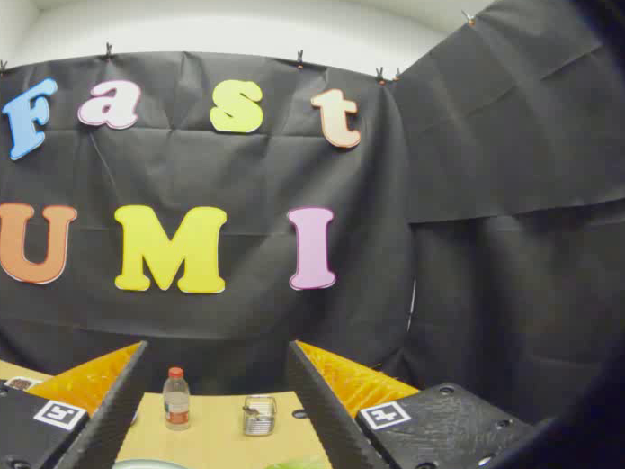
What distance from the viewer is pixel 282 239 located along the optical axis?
94.3 cm

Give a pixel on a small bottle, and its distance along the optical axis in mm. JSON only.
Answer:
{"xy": [176, 398], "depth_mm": 485}

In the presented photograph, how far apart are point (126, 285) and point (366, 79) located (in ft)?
4.510

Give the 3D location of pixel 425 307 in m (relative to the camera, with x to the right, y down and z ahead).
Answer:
(0.437, 0.303, 0.984)

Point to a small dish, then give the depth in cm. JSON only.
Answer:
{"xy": [22, 383], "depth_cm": 39.8}

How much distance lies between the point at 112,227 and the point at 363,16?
6.054 feet

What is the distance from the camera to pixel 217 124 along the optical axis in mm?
882

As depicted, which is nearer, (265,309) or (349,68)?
(265,309)

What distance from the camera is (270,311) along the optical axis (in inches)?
36.34

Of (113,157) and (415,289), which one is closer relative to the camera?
(113,157)

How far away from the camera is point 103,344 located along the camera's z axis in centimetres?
69.7

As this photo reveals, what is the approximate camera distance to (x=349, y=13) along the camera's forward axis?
1205 mm

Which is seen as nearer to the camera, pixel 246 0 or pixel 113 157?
pixel 113 157

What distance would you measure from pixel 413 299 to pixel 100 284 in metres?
1.112

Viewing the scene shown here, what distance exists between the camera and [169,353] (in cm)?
78.6

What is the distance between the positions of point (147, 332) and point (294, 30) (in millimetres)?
1609

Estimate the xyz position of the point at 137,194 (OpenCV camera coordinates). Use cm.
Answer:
(-54.1, -14.1, 77.8)

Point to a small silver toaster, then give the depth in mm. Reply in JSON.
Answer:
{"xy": [258, 416], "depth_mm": 554}

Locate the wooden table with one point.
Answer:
(217,445)

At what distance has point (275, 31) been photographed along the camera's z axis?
103.5cm

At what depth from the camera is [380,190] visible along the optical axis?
3.508ft
